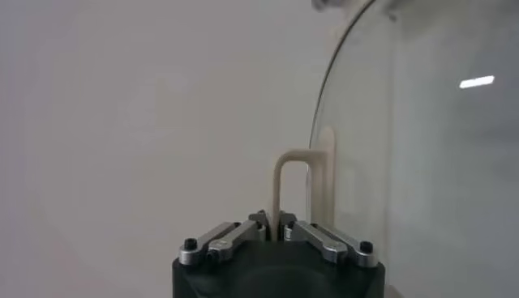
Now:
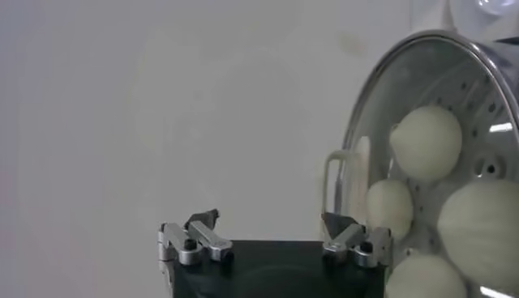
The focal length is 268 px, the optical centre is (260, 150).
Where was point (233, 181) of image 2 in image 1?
[213, 12]
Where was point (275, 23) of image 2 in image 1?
out of view
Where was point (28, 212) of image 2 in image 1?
[18, 69]
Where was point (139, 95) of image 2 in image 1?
out of view
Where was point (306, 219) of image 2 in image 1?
[291, 40]
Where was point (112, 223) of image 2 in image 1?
[101, 70]
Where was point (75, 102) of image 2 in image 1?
out of view
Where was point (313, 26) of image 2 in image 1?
out of view
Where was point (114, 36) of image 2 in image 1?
out of view
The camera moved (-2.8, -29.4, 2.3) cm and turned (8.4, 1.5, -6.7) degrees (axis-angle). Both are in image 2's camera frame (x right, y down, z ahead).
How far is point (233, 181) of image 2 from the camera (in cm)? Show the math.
In image 1: (213, 12)
Lens distortion: small
Corrected for the turn = (213, 12) rotated by (-8.4, -1.5, 6.7) degrees = (222, 53)
Parallax in y = 53 - 181 = -128 px
Pixels from centre = 53 - 150 = -97 px
Depth = (focal length × move down - pixels from centre × move ahead) / parallax = (268 × (-29.4) - (-97) × 2.3) / (-128) = (-7879.2 - (-223.1)) / (-128) = -7656.1 / (-128) = 59.8 cm
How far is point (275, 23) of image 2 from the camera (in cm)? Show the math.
In image 1: out of view, so can't triangulate
Estimated depth ≈ 62.0 cm
